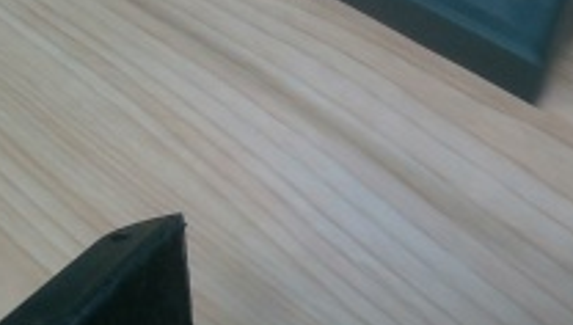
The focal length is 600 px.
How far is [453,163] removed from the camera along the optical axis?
0.142 m

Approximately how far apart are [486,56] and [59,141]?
112 millimetres

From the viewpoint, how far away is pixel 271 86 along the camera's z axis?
6.56 inches

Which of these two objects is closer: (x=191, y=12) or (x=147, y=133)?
(x=147, y=133)

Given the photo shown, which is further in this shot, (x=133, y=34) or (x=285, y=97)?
(x=133, y=34)

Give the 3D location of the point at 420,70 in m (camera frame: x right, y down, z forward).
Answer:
(0.037, -0.025, 0.163)

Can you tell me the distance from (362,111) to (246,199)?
38 millimetres

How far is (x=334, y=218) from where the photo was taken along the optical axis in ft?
0.451

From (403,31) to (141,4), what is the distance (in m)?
0.081

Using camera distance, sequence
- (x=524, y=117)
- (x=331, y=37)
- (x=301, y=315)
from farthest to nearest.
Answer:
(x=331, y=37)
(x=524, y=117)
(x=301, y=315)

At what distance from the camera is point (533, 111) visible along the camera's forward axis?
0.487 ft

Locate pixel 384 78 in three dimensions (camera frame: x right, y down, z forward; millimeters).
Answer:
(27, -23, 163)

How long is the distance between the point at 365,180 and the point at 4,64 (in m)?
0.112

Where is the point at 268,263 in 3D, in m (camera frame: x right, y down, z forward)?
(-0.004, 0.022, 0.133)

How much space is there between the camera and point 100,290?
71mm

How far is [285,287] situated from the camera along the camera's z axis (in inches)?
5.06

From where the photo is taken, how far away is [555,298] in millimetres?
117

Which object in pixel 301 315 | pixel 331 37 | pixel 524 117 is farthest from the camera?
pixel 331 37

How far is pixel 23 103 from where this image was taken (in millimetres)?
176

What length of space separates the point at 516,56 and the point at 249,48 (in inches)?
2.94

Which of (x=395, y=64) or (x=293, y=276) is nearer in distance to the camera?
(x=293, y=276)

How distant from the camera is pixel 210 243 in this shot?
0.138 metres
